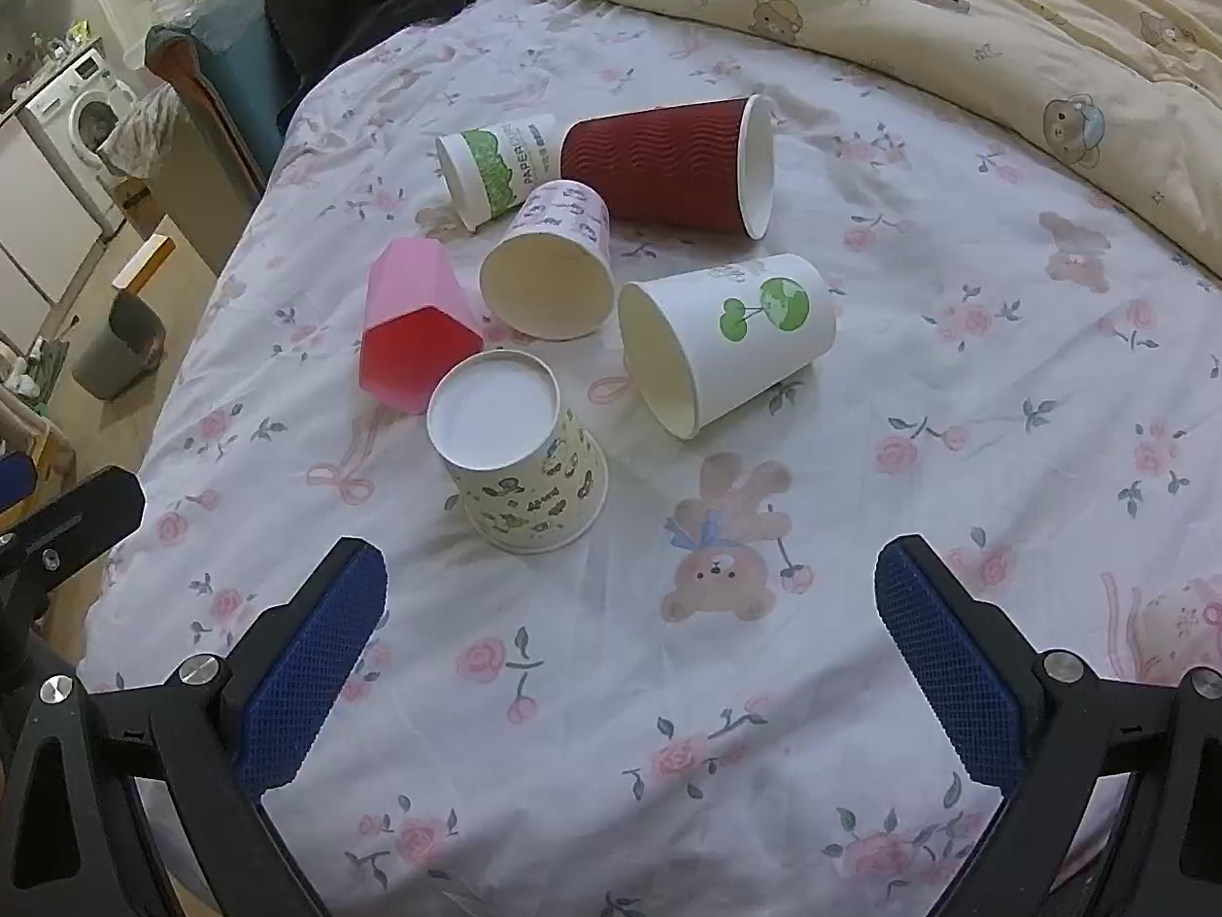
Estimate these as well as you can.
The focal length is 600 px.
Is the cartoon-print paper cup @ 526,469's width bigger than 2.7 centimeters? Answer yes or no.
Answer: Yes.
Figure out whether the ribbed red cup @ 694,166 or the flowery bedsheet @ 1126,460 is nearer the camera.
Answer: The flowery bedsheet.
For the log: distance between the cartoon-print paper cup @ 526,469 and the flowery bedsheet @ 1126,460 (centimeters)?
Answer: 26.6 centimeters.
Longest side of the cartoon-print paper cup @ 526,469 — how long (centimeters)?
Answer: 8.8 centimeters.
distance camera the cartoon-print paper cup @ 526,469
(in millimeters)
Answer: 213 millimeters.
